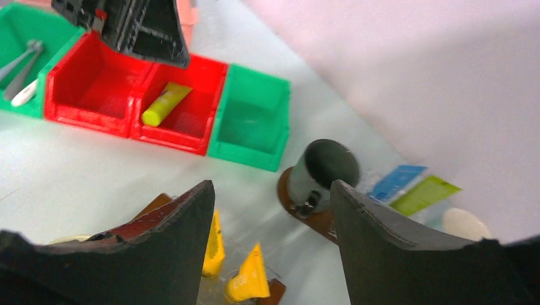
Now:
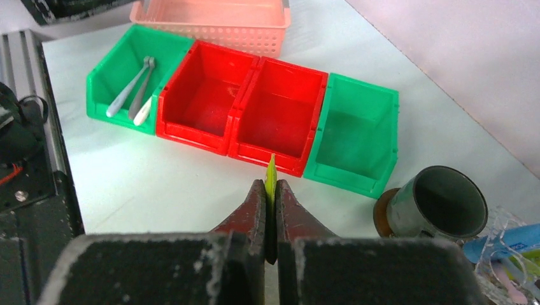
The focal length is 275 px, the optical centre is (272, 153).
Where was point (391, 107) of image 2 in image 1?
[284, 94]
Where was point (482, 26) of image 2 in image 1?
[352, 35]
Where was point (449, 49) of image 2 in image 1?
[332, 54]
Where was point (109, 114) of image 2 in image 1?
out of view
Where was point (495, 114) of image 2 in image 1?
[368, 105]
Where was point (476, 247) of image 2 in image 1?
hidden
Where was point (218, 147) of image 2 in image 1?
[119, 130]
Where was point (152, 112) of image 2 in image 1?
[39, 93]
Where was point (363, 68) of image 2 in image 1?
[264, 67]
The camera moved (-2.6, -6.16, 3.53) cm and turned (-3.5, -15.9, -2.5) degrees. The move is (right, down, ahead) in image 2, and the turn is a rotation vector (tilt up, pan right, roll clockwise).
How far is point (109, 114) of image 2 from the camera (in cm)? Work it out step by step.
In image 1: out of view, so can't triangulate
Depth ≈ 41.6 cm
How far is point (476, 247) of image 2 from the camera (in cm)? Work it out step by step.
In image 1: hidden, so can't triangulate
Depth ≈ 34.4 cm
